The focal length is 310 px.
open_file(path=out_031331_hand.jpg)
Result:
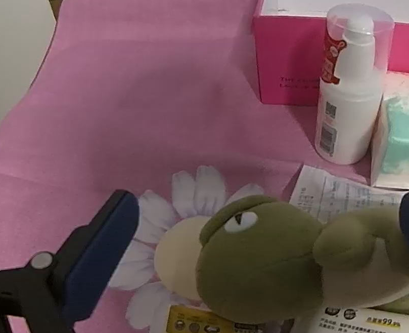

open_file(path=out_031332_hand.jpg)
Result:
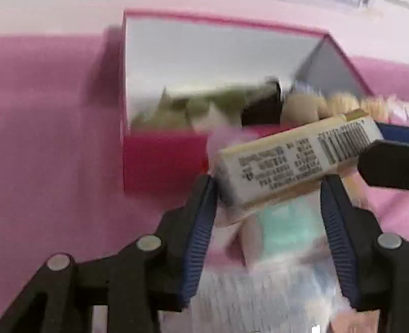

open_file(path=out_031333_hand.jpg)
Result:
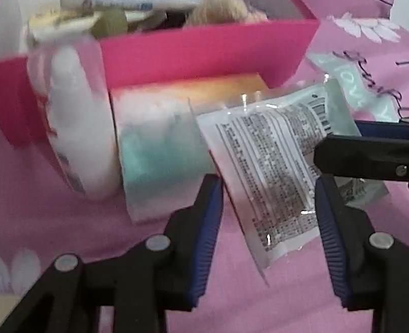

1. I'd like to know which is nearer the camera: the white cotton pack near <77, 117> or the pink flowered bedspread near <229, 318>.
The white cotton pack.
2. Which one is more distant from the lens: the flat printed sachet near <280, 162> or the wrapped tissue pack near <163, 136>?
The wrapped tissue pack.
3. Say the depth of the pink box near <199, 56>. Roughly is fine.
About 22 centimeters.
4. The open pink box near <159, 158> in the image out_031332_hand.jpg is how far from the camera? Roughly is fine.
About 25 centimeters.
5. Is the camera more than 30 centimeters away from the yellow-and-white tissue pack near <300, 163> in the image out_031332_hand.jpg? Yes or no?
No.
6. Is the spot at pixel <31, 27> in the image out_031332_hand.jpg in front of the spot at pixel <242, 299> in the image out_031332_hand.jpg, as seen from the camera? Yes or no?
No.
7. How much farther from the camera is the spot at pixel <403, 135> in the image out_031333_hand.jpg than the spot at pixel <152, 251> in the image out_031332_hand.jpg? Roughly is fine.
5 centimeters.
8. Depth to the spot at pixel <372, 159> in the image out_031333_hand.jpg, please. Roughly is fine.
About 11 centimeters.
